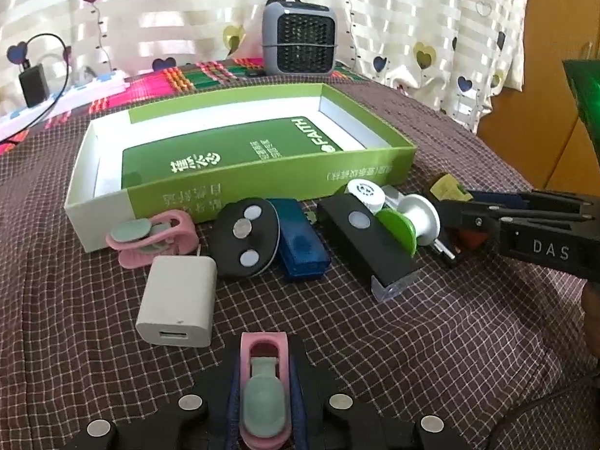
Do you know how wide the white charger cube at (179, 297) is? about 3.2 cm
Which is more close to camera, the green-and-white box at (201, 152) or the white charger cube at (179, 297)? the white charger cube
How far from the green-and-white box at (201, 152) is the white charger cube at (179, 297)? about 15.0 cm
